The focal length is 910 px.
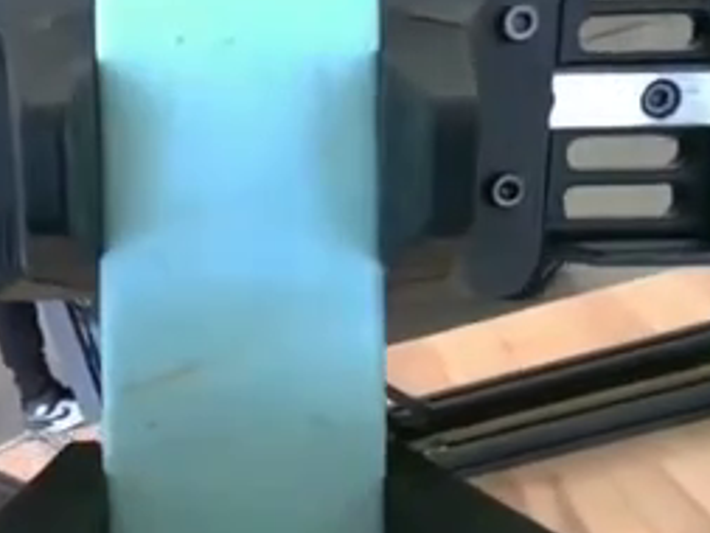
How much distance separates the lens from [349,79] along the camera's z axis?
0.10 m

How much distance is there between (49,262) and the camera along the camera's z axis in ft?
0.30

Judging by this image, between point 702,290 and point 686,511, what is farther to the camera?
point 702,290

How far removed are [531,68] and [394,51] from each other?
62mm

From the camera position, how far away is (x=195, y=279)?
92 mm

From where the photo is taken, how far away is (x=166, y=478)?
9.0 centimetres

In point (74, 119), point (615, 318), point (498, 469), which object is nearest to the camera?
point (74, 119)

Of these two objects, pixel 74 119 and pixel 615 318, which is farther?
pixel 615 318

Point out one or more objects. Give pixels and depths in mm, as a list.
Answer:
- block [237,192]: 94 mm

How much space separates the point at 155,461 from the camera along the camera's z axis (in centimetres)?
9.0

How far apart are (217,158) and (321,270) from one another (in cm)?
1.6

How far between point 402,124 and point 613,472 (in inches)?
19.65

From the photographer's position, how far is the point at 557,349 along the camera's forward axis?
2.214 feet

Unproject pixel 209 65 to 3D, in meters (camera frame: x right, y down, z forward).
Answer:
(-0.015, -0.021, 0.094)

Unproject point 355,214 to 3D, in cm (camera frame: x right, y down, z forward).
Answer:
(0.0, -0.5, 9.5)

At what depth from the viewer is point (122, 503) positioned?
89 millimetres

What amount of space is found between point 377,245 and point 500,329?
0.64m

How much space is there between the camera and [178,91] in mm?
94
